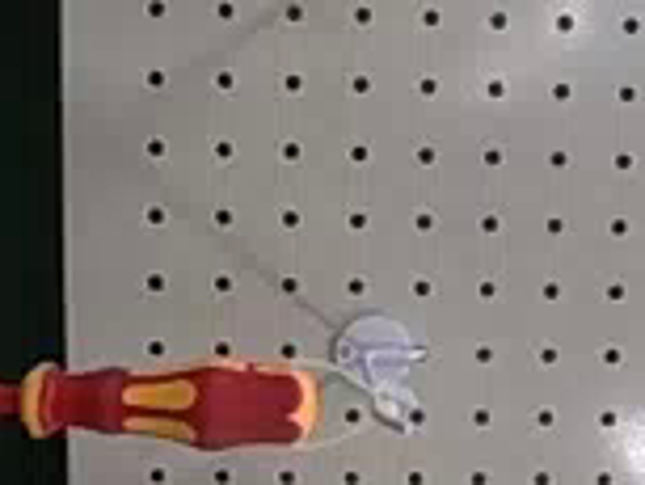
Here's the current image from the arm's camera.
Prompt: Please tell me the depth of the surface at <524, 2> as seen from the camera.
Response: 38.9 centimeters

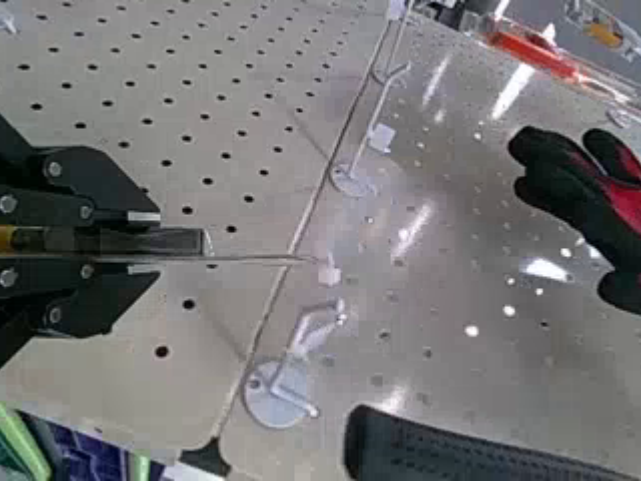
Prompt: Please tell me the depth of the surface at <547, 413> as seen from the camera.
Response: 25.6 centimeters

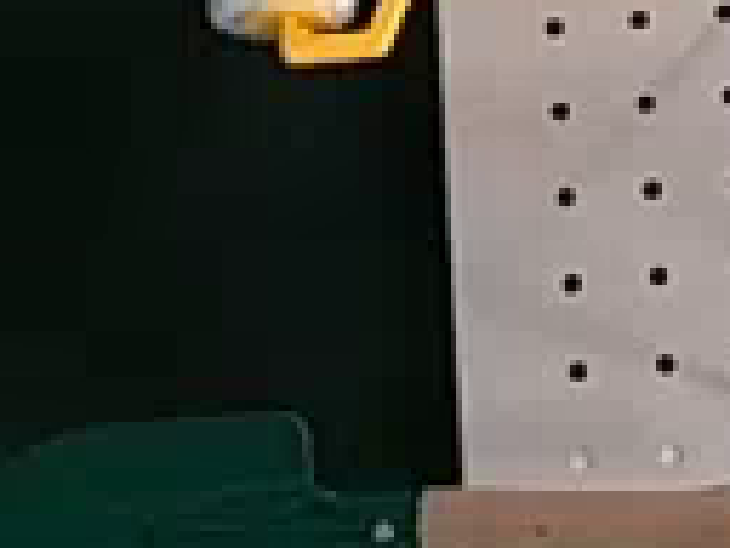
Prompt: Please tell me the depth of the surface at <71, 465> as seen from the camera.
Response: 35.1 centimeters

